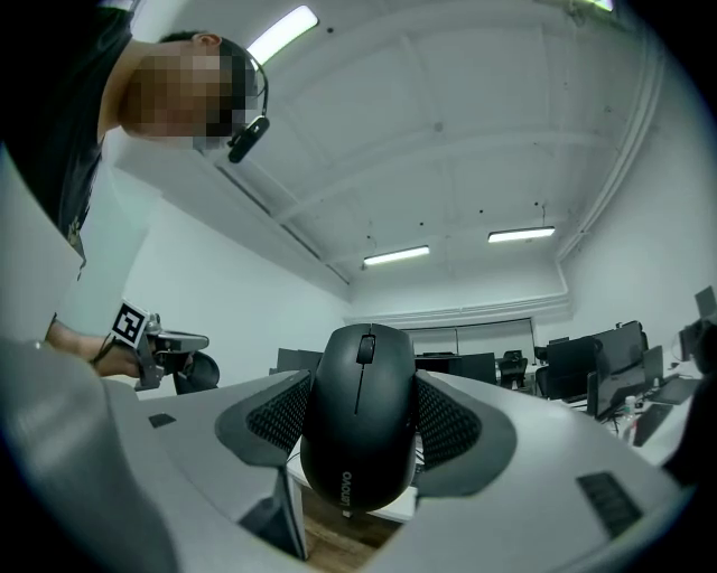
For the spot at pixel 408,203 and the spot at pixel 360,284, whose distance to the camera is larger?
the spot at pixel 360,284
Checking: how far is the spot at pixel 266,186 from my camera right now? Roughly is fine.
2.4 m
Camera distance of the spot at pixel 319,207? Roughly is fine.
2.8 m
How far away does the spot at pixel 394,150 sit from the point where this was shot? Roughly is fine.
1.8 m
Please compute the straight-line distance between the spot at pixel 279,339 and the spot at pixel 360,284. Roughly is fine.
2.7 m
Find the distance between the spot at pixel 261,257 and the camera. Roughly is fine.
2.5 m
